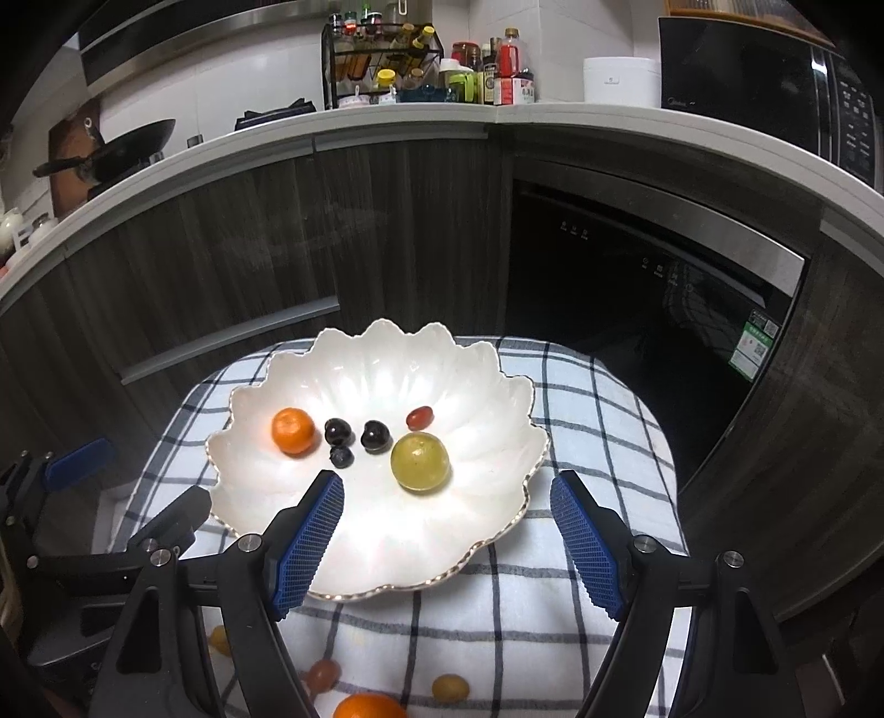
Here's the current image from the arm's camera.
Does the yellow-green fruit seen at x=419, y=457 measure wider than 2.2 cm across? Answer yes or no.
Yes
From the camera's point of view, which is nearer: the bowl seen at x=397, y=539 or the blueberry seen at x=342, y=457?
bowl
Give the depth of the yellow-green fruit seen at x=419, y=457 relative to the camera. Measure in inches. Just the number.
10.2
